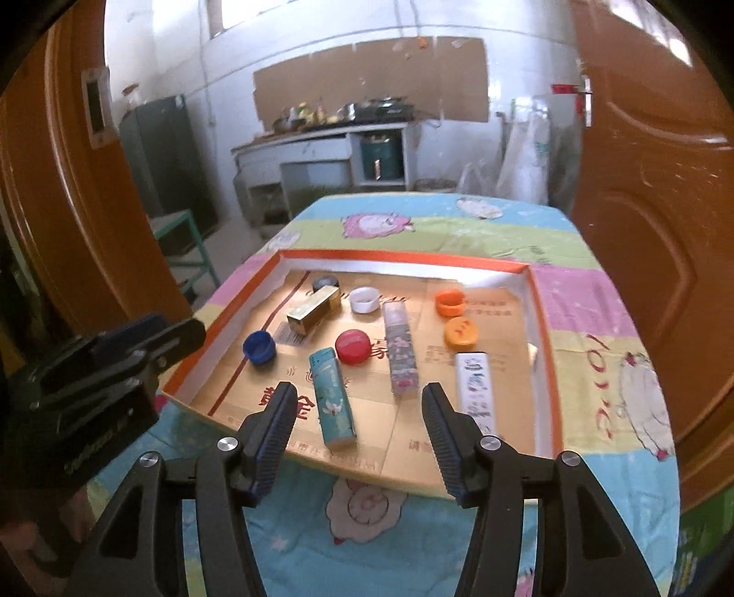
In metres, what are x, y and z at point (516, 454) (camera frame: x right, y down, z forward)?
(0.046, 0.042, 0.068)

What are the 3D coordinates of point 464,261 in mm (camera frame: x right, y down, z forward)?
(109, -56, 282)

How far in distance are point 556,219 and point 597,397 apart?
1.317ft

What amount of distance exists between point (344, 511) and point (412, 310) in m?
0.187

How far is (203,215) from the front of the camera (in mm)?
2340

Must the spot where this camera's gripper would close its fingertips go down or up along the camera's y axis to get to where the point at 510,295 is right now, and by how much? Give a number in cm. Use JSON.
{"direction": "up", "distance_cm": 5.6}

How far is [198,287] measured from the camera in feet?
5.517

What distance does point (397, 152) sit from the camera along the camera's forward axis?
1.485m

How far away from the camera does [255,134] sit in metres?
1.796

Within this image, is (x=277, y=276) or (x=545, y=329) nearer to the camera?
(x=545, y=329)

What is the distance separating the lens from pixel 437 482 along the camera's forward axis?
15.2 centimetres

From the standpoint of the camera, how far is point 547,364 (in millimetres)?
181

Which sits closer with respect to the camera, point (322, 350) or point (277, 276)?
point (322, 350)

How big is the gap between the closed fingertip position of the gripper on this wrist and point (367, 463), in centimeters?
7.4

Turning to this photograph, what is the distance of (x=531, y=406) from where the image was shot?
6.91 inches

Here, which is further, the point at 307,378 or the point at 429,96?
the point at 429,96

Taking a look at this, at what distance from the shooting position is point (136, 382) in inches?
3.03

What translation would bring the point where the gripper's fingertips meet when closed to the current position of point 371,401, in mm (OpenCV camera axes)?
(6, 28, 75)

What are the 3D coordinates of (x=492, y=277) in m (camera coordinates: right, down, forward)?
(0.140, -0.040, 0.279)

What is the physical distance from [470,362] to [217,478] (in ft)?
0.612

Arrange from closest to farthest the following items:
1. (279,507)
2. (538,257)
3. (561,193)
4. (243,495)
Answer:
(243,495) < (279,507) < (538,257) < (561,193)

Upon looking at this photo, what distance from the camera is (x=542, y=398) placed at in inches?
6.79

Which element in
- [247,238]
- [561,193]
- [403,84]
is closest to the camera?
[561,193]

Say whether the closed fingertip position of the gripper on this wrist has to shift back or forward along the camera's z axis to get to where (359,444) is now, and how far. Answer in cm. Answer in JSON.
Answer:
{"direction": "forward", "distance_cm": 5.1}

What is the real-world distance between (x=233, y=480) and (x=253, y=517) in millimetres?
124

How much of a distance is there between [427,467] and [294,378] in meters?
0.128

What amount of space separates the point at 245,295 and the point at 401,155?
155.7 centimetres
